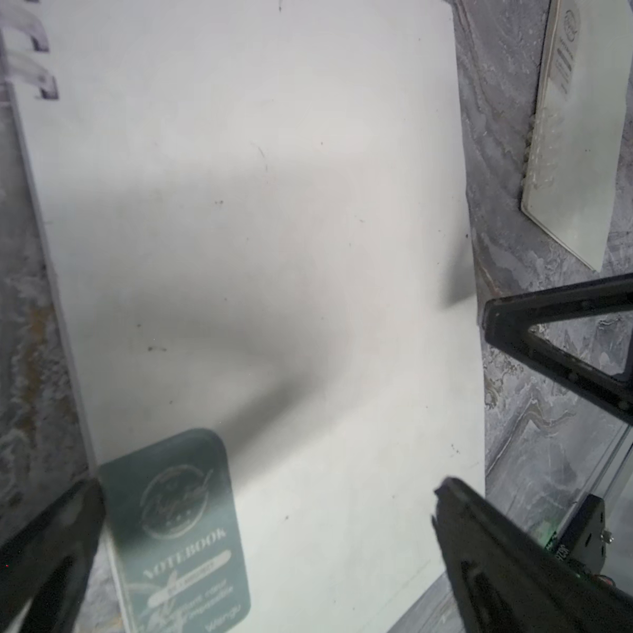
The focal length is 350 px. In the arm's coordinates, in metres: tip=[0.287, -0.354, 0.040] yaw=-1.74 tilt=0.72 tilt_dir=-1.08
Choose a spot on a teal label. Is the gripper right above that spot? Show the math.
Teal label: at (168, 486)
Going straight down, the gripper lands at: (225, 457)
Gap right in the picture ≈ -0.020 m
Gap up in the picture ≈ -0.003 m
Picture right, in the arm's axes = (cos(yaw), sin(yaw)) = (cos(-1.74), sin(-1.74)) = (-0.168, -0.986)
Picture up, in the arm's axes = (-sin(yaw), cos(yaw)) = (0.986, -0.168)
Move = gap right × picture right + gap up × picture up = -0.020 × (-0.168, -0.986) + (-0.003) × (0.986, -0.168) = (0.000, 0.020) m
Target = tip + move = (0.287, -0.354) + (0.000, 0.020) = (0.287, -0.334) m
Distance to move = √(0.000² + 0.020²) = 0.02000 m
Lined up (within 0.02 m)? 0.02000 ≥ 0.02, so no
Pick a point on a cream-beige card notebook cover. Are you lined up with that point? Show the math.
Cream-beige card notebook cover: at (568, 196)
Going straight down, the gripper lands at: (225, 457)
Gap right in the picture ≈ 0.269 m
Gap up in the picture ≈ 0.109 m
Picture right, in the arm's axes = (cos(yaw), sin(yaw)) = (cos(-1.74), sin(-1.74)) = (-0.168, -0.986)
Picture up, in the arm's axes = (-sin(yaw), cos(yaw)) = (0.986, -0.168)
Move = gap right × picture right + gap up × picture up = 0.269 × (-0.168, -0.986) + 0.109 × (0.986, -0.168) = (0.062, -0.284) m
Target = tip + move = (0.287, -0.354) + (0.062, -0.284) = (0.349, -0.638) m
Distance to move = √(0.062² + (-0.284)²) = 0.291 m
Lined up (within 0.02 m)? 0.291 ≥ 0.02, so no
